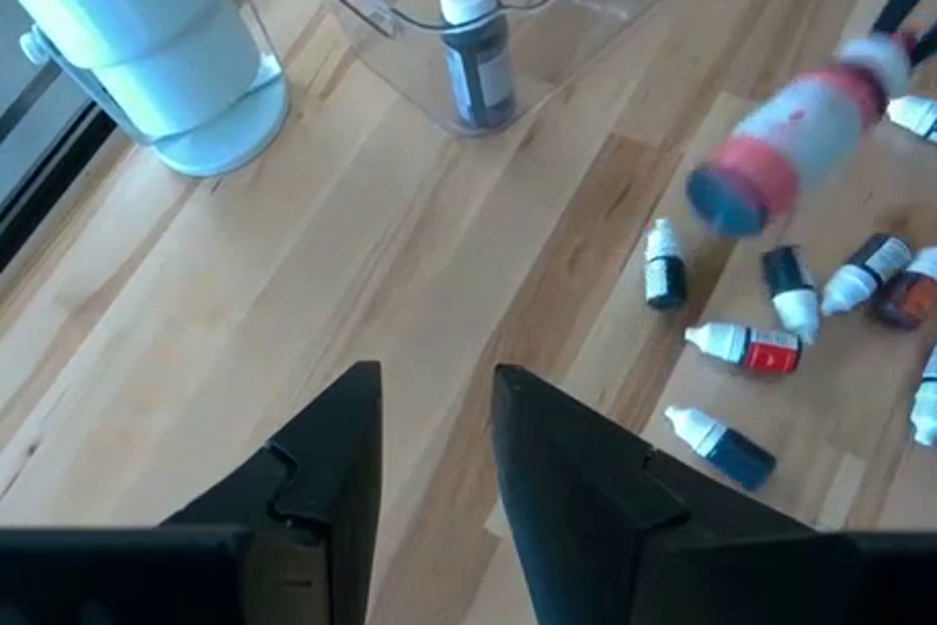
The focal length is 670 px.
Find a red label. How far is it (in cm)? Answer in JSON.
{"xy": [776, 347], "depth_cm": 30.5}
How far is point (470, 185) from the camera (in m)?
0.401
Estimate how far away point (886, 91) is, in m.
0.258
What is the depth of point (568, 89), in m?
0.413
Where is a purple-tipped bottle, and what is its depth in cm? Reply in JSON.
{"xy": [474, 39], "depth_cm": 34.4}
